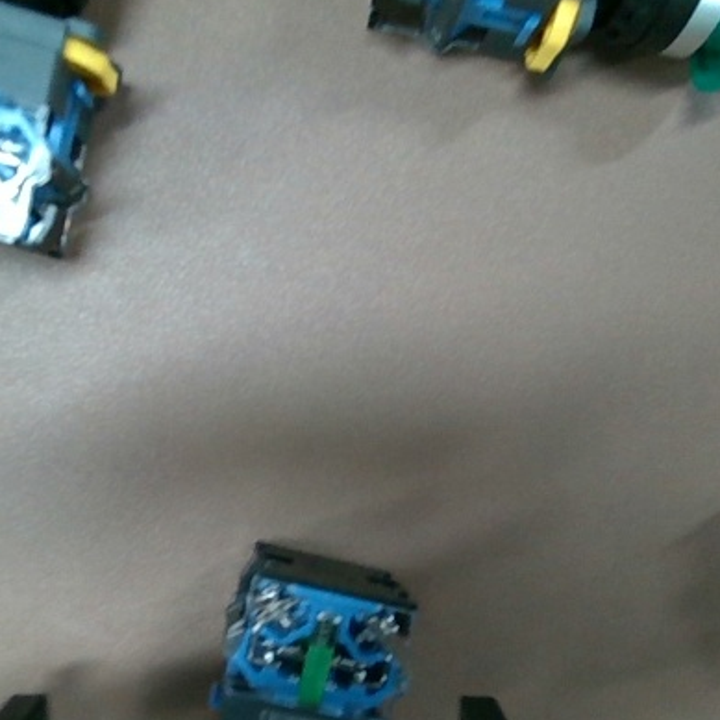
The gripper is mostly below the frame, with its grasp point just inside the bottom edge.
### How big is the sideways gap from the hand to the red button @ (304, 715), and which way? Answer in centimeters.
1.1 cm to the right

